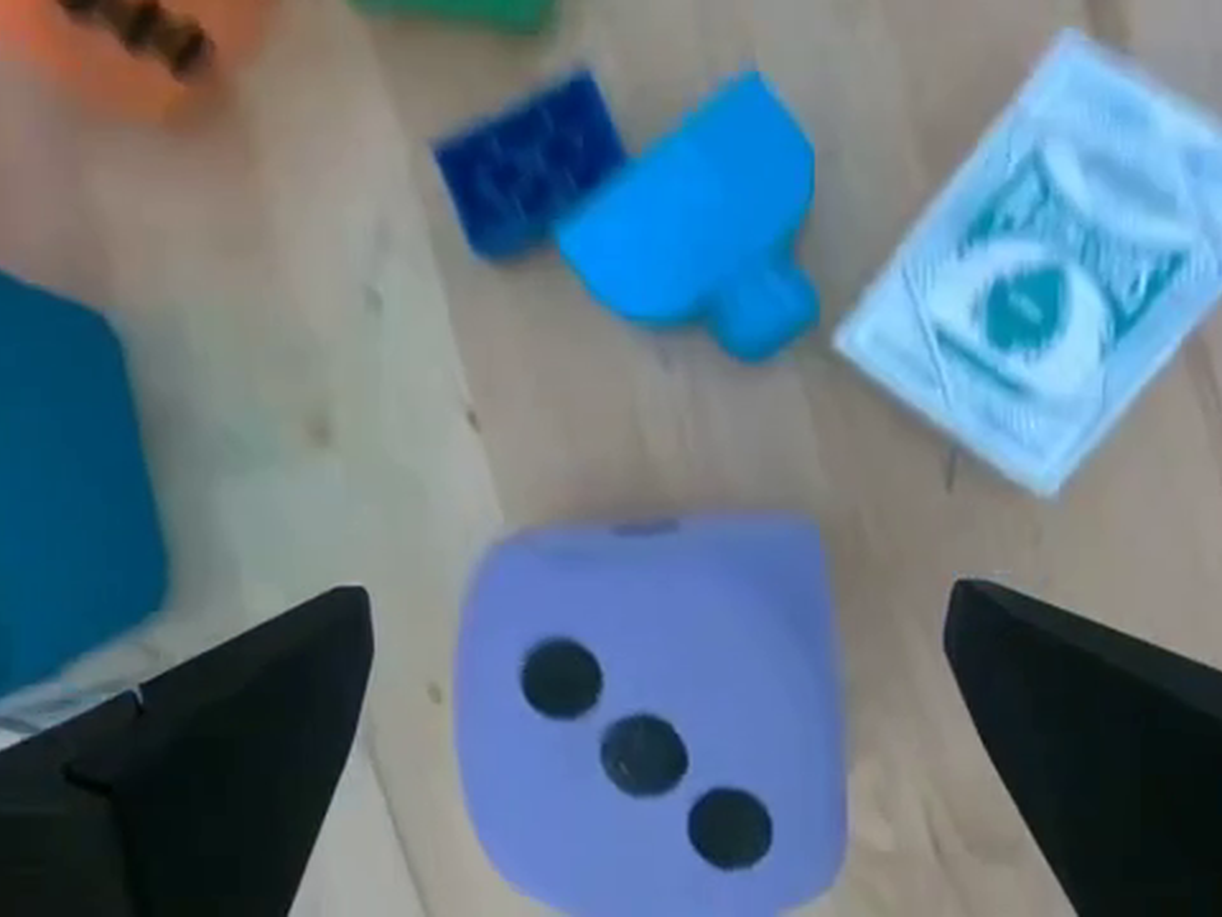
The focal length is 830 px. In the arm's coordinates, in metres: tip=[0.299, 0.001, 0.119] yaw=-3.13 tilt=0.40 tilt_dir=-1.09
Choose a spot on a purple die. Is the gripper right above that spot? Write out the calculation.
Purple die: pixel (642, 709)
Spot straight below the gripper: (680, 565)
Error right in the picture ≈ -0.006 m
Error up in the picture ≈ -0.028 m
Picture right, in the arm's axes = (cos(yaw), sin(yaw)) = (cos(-3.13), sin(-3.13)) = (-1.000, -0.012)
Picture up, in the arm's axes = (-sin(yaw), cos(yaw)) = (0.012, -1.000)
Move = error right × picture right + error up × picture up = -0.006 × (-1.000, -0.012) + (-0.028) × (0.012, -1.000) = (0.006, 0.028) m
Goal = tip + move = (0.299, 0.001) + (0.006, 0.028) = (0.305, 0.029) m
Length of the move = √(0.006² + 0.028²) = 0.029 m
Lined up (within 0.02 m)? 0.029 ≥ 0.02, so no
